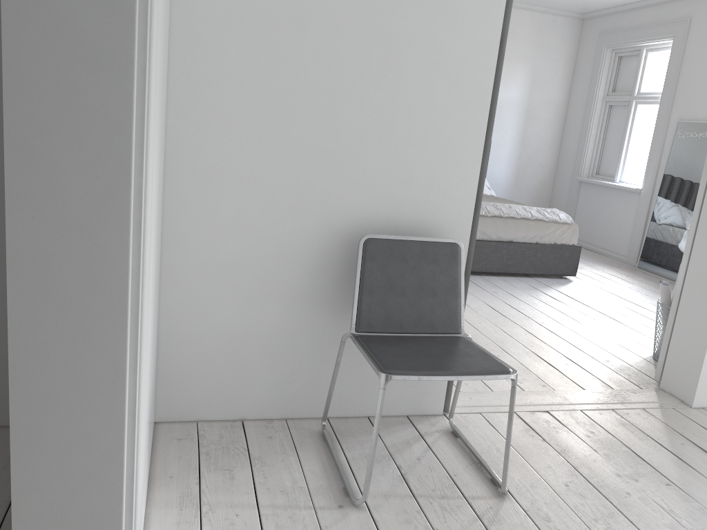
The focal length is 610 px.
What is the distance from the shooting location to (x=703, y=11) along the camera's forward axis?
591 cm

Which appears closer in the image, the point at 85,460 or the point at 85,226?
the point at 85,226

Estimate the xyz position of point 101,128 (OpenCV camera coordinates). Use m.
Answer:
(-0.45, -0.24, 1.10)

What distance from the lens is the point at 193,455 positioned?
2146 mm

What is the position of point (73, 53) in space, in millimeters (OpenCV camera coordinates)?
(-485, -363, 1060)

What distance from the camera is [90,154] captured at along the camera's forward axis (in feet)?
3.63

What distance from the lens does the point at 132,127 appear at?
1114mm

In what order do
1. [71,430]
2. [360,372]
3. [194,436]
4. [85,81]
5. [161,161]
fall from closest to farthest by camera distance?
1. [85,81]
2. [71,430]
3. [161,161]
4. [194,436]
5. [360,372]

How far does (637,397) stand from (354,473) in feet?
5.55

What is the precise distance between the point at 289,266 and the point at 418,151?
66cm

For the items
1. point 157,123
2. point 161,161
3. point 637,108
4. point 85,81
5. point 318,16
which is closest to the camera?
point 85,81

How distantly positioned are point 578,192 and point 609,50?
1708mm

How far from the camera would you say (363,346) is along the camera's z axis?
2.11 metres

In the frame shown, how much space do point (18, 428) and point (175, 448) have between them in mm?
1036

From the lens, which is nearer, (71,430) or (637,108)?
(71,430)

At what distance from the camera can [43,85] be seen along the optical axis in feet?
3.48

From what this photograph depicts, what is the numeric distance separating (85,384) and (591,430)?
86.4 inches

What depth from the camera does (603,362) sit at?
11.6 feet

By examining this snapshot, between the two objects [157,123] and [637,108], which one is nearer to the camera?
[157,123]

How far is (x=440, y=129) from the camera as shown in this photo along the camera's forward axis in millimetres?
2342

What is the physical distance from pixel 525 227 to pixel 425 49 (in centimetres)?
333

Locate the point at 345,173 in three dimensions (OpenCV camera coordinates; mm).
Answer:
(-30, -334, 2290)

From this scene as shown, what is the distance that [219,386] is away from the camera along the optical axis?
237 centimetres
